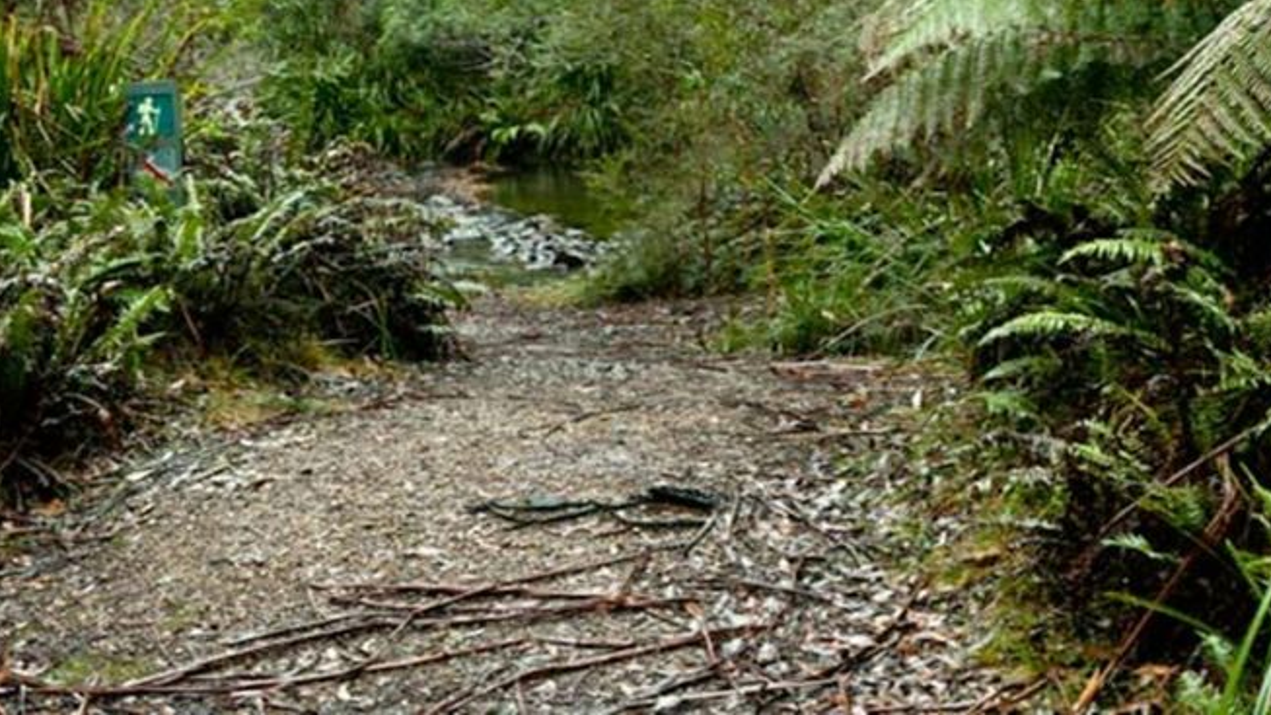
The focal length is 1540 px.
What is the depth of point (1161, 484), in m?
2.55
